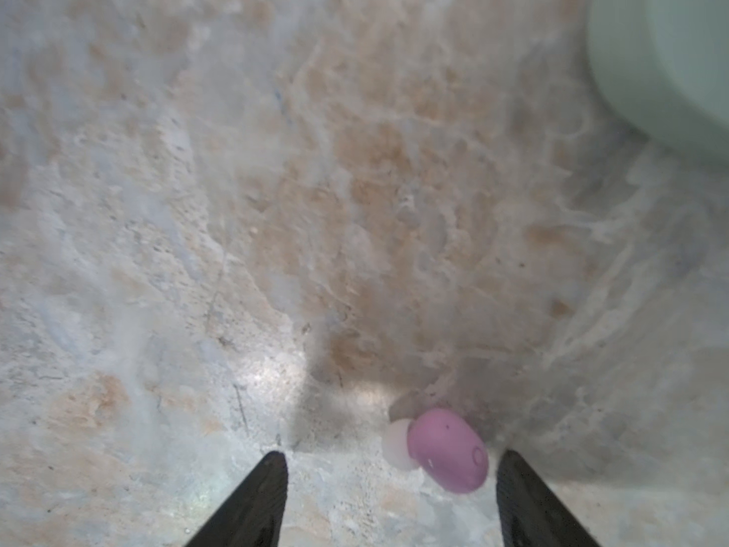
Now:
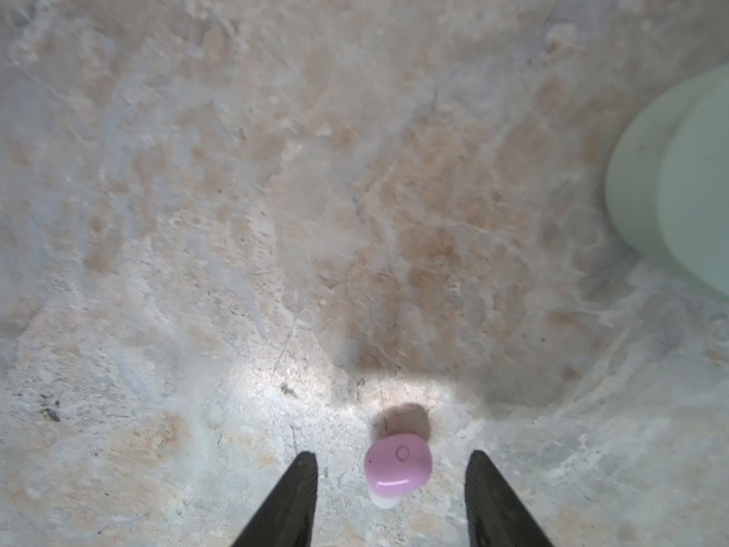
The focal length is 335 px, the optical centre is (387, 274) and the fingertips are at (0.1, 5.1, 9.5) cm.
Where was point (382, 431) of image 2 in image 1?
[337, 389]
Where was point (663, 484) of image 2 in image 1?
[686, 450]
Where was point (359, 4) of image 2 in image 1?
out of view
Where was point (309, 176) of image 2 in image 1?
[221, 69]
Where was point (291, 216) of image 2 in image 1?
[206, 122]
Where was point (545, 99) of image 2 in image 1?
out of view
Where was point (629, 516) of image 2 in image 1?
[645, 492]
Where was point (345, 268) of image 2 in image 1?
[275, 184]
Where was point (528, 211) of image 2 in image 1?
[491, 92]
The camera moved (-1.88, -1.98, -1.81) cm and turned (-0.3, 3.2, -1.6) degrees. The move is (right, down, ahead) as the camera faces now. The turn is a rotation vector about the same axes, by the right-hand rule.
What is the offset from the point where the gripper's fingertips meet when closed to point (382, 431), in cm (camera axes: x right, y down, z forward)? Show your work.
Same point in image 1: (337, 389)
Lens distortion: small
Corrected for the turn = (337, 389) rotated by (0.3, -3.2, 1.6) degrees = (315, 386)
Shift in x = 315 - 382 = -67 px
Pixels from centre = 315 - 387 = -72 px
Depth = (focal length * move right - pixels from centre * move ahead) / shift = (335 * (-1.88) - (-72) * (-1.81)) / (-67) = (-629.8 - 130.32) / (-67) = -760.12 / (-67) = 11.3 cm
Right of the camera: about -0.2 cm
Down from the camera: about 4.9 cm
Offset = (right, down, depth) - fingertips = (-0.2, 4.9, 11.3) - (0.1, 5.1, 9.5) = (-0.3, -0.2, 1.8) cm
Would closing now pinch that exact spot? no
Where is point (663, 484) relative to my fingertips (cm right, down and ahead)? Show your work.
Same point in image 1: (686, 450)
Lens distortion: small, but non-square pixels can throw off triangulation
Depth by eye: about 11.1 cm
Right of the camera: about 9.2 cm
Down from the camera: about 6.5 cm
Offset = (right, down, depth) - fingertips = (9.2, 6.5, 11.1) - (0.1, 5.1, 9.5) = (9.1, 1.4, 1.6) cm
Would closing now pinch that exact spot? no
